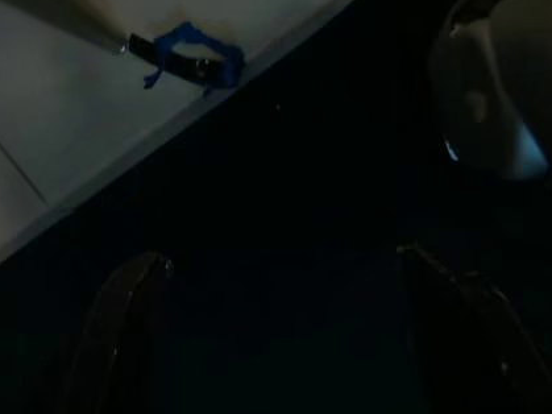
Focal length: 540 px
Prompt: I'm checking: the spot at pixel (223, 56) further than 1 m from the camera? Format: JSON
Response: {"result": false}

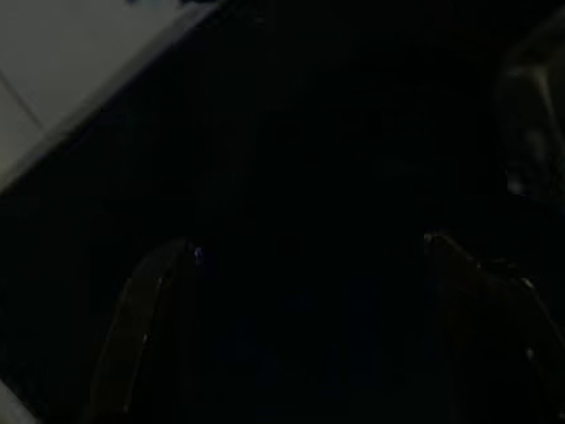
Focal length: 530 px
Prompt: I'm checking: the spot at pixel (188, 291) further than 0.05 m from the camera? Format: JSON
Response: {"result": true}

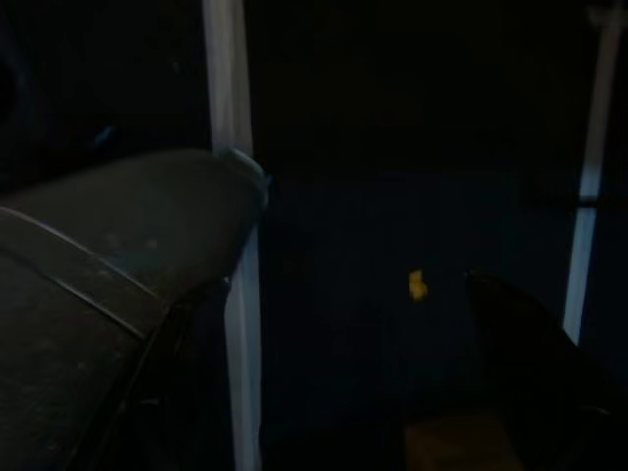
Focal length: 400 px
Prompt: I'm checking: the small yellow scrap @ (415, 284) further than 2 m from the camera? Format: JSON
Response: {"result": false}

